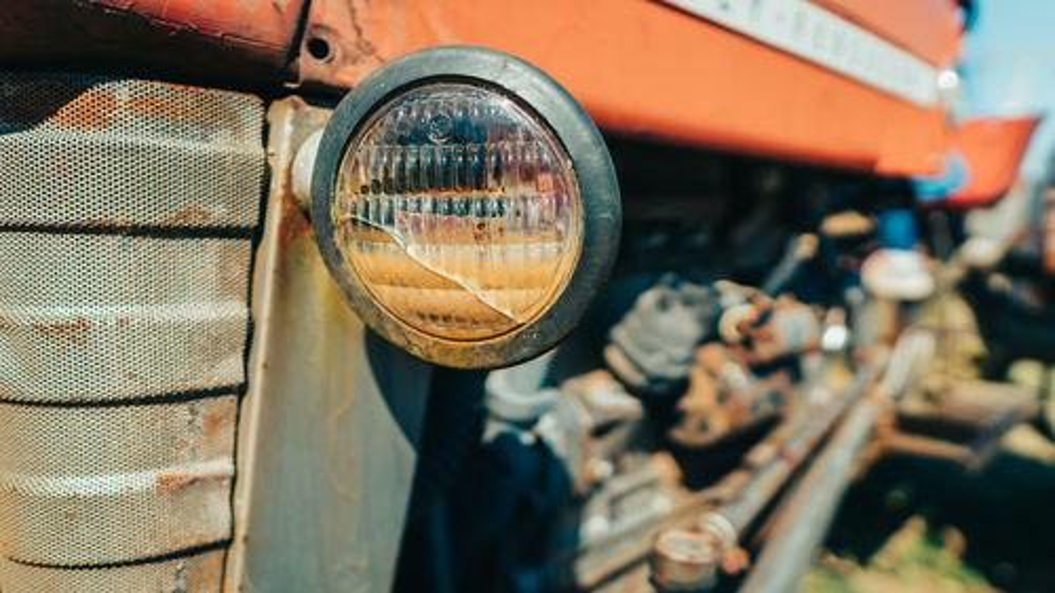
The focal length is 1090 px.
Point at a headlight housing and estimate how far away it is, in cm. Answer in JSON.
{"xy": [465, 207], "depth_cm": 52.0}
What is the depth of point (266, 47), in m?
0.55
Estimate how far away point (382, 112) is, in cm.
52.2
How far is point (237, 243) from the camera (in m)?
0.57
